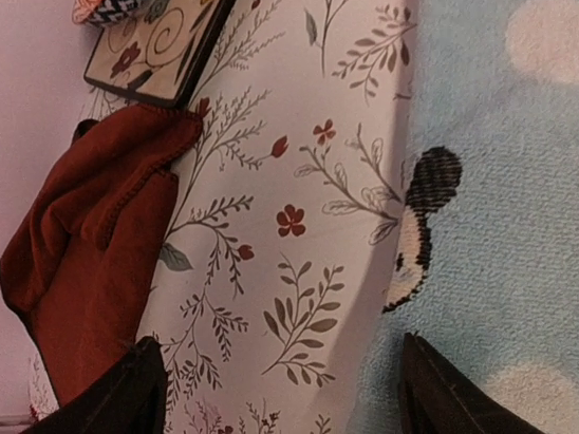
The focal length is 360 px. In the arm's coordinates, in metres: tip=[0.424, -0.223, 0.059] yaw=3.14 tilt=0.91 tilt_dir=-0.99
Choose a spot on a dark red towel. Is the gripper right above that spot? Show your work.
Dark red towel: at (76, 269)
Going straight down, the gripper lands at: (361, 330)
Gap right in the image ≈ -0.268 m
Gap up in the image ≈ 0.020 m
Image right, in the arm's axes = (cos(yaw), sin(yaw)) = (cos(3.14), sin(3.14)) = (-1.000, 0.002)
Image up, in the arm's axes = (-sin(yaw), cos(yaw)) = (-0.002, -1.000)
Move = gap right × image right + gap up × image up = -0.268 × (-1.000, 0.002) + 0.020 × (-0.002, -1.000) = (0.268, -0.021) m
Target = tip + move = (0.424, -0.223) + (0.268, -0.021) = (0.692, -0.244) m
Length of the move = √(0.268² + (-0.021)²) = 0.269 m
Lined up (within 0.02 m)? 0.269 ≥ 0.02, so no
